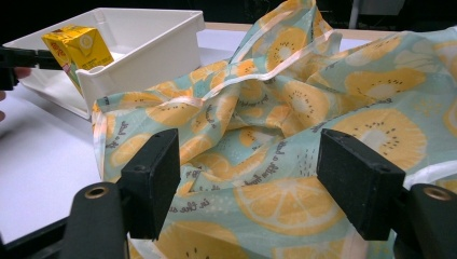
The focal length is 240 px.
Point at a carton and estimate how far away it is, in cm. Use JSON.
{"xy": [74, 42], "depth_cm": 25.9}
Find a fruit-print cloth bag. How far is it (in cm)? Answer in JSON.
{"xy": [249, 108], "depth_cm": 24.6}
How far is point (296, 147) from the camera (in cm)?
14.3
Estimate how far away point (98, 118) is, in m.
0.182
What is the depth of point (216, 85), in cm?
22.7
